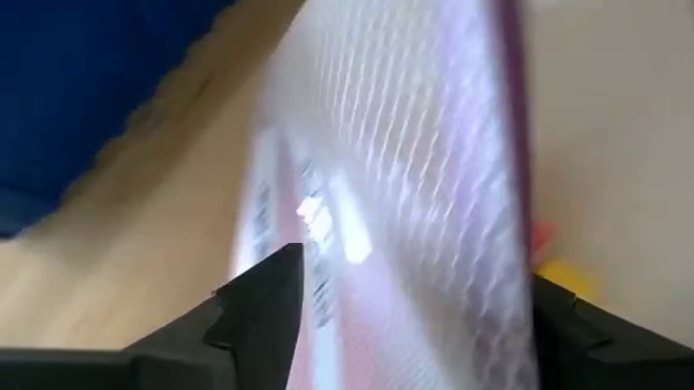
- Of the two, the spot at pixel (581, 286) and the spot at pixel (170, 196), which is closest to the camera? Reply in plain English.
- It's the spot at pixel (581, 286).
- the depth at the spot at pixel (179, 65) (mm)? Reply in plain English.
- I'd estimate 295 mm.
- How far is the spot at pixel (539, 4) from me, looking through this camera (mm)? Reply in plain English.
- Close to 269 mm.
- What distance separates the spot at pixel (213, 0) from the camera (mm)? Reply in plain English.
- The spot at pixel (213, 0) sits about 290 mm away.
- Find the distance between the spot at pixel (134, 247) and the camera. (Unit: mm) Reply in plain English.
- 254 mm from the camera.
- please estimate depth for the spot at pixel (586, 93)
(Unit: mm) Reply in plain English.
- Its depth is about 245 mm.
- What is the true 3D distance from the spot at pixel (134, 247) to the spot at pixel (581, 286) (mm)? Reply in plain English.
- approx 249 mm
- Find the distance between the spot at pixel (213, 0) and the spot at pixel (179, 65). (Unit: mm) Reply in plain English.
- Estimated: 50 mm.
